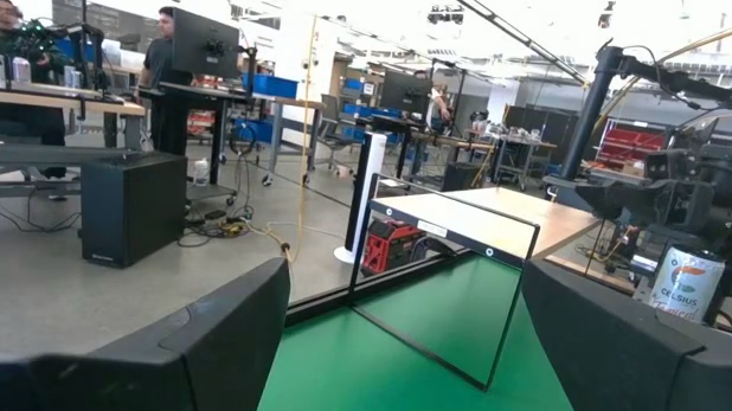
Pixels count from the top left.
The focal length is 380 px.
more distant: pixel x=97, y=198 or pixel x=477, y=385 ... pixel x=97, y=198
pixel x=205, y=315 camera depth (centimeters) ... 7.0
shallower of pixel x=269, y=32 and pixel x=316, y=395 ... pixel x=316, y=395
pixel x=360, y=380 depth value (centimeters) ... 36.9
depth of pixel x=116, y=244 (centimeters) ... 170.0
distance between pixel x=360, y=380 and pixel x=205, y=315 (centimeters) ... 33.5
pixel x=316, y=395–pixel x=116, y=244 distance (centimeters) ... 172.3
